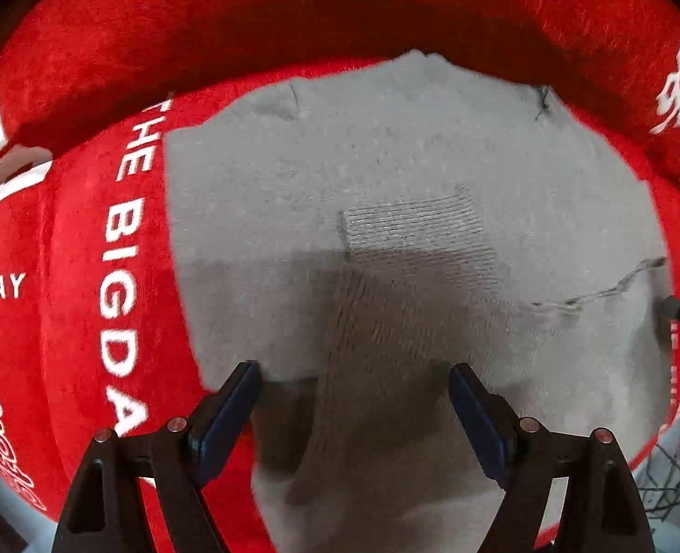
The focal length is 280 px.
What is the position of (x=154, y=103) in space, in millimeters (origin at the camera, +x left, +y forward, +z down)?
(165, 179, -154)

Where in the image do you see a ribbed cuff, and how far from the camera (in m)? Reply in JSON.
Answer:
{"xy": [414, 226], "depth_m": 0.148}

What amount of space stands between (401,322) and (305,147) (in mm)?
111

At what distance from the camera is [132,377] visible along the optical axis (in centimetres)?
13.2

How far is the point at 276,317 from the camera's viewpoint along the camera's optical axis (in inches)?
5.19

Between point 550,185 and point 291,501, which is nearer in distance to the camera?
point 291,501

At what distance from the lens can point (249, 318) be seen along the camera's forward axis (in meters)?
0.130

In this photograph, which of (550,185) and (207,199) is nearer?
(207,199)

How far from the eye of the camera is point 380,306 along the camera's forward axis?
0.135m

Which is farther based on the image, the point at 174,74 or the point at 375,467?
the point at 174,74

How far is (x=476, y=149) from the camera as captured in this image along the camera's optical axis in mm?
165

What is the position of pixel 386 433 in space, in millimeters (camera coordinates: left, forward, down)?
(-22, 119, 74)

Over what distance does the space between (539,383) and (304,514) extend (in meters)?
0.151

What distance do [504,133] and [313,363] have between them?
20.7 centimetres

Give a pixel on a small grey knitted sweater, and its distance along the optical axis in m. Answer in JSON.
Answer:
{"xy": [396, 159], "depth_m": 0.157}

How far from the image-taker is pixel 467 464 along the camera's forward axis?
0.116 m

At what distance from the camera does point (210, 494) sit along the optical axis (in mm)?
122

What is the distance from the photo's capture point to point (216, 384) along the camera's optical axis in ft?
0.393

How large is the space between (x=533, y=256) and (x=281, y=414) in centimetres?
17.2
